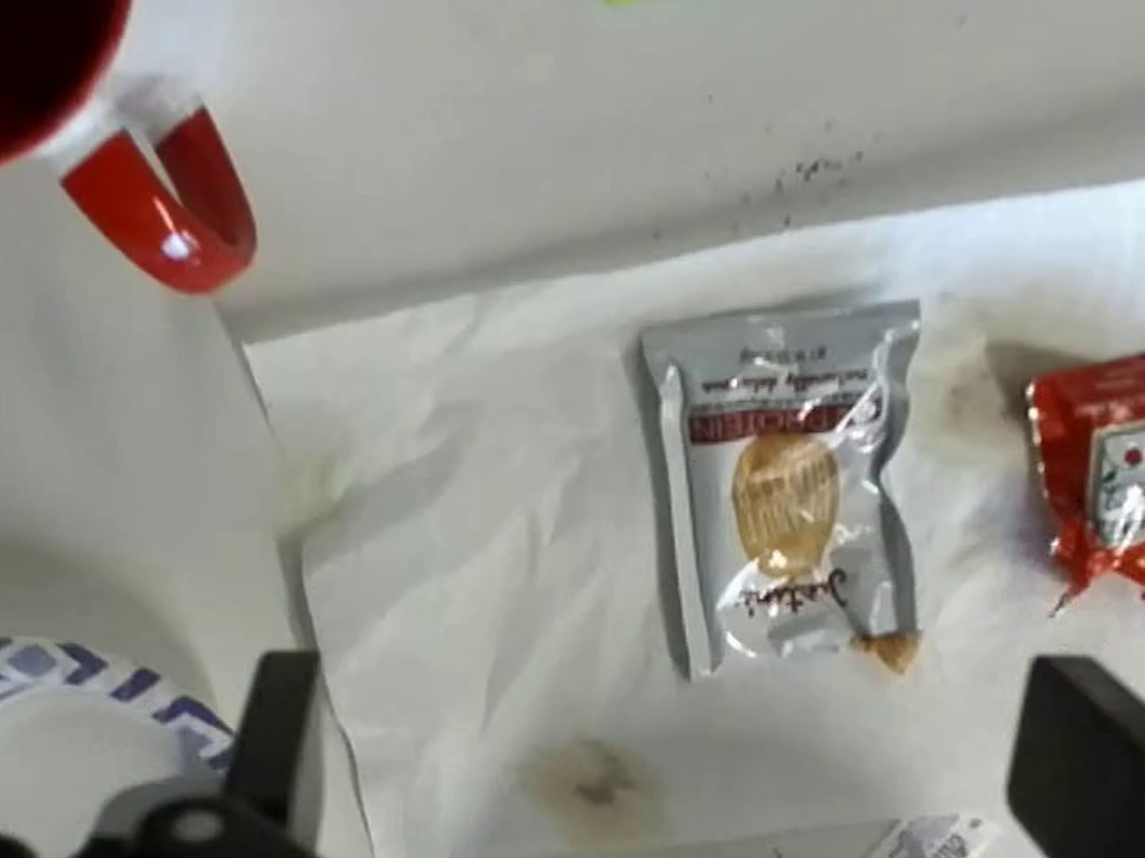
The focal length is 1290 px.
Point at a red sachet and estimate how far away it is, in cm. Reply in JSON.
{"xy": [1112, 487], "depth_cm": 33.5}
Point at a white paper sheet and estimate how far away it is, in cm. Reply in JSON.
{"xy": [456, 408], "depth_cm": 36.3}
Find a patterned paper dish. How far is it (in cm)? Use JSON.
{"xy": [2, 737], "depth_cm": 41.4}
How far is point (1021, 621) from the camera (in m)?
0.365
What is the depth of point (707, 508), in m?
0.354
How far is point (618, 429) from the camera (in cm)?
35.9
